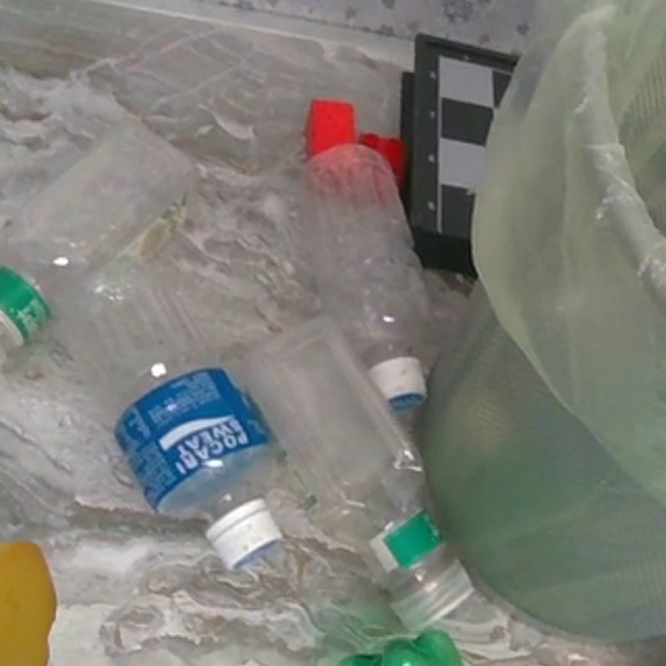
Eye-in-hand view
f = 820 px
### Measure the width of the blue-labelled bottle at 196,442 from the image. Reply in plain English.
My estimate is 0.062 meters.

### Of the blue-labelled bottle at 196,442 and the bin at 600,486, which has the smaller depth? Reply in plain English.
The bin, it seems.

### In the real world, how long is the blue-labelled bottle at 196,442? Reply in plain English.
It's 0.159 meters long.

